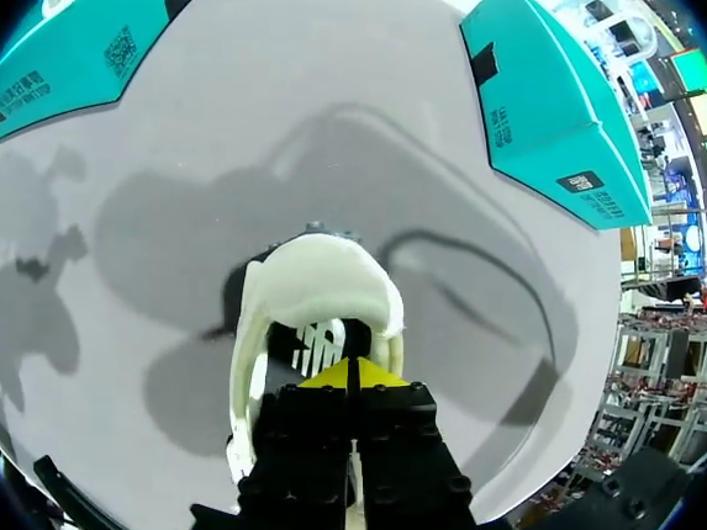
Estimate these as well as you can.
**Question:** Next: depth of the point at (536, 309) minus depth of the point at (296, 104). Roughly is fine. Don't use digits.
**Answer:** Eight centimetres.

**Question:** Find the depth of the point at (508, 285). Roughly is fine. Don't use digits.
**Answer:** Twenty-five centimetres.

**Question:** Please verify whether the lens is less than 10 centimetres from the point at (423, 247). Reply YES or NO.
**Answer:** NO.

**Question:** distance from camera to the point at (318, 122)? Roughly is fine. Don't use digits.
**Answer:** Twenty centimetres.

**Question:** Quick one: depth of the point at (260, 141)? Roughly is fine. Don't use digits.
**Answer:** Eighteen centimetres.

